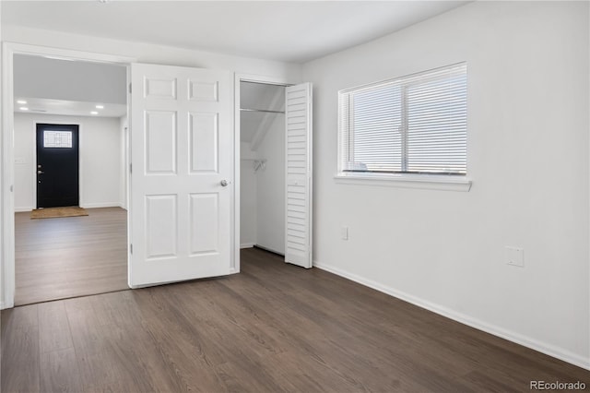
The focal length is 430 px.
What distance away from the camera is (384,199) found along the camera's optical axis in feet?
12.0

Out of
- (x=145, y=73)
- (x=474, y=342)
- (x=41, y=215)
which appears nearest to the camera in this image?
(x=474, y=342)

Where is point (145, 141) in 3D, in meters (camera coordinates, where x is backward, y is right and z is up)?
(-3.78, -1.33, 0.49)

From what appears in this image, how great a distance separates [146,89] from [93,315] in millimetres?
1928

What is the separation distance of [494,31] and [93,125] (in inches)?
383

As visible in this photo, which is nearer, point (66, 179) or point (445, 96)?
point (445, 96)

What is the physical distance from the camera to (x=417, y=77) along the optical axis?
11.1 ft

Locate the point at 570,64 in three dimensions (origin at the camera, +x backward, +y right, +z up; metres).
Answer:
(-2.38, 1.54, 0.74)

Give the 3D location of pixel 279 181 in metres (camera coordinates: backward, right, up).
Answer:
(-5.27, -0.19, 0.19)

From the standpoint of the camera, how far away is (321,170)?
4477mm

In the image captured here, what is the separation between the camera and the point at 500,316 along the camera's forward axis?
2773 mm

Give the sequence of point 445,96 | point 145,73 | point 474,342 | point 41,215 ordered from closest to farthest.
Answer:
point 474,342, point 445,96, point 145,73, point 41,215

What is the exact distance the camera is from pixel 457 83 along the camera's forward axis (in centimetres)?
307

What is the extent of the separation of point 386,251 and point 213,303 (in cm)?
152

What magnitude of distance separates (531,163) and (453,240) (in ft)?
2.55

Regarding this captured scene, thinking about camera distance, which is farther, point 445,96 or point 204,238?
point 204,238

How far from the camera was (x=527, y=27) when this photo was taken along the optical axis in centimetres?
258

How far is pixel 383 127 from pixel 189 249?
2.11 m

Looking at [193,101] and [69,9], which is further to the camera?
[193,101]

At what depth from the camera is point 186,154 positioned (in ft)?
13.0

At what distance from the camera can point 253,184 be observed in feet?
18.6

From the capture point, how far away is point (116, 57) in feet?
12.3

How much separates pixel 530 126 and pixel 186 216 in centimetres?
289
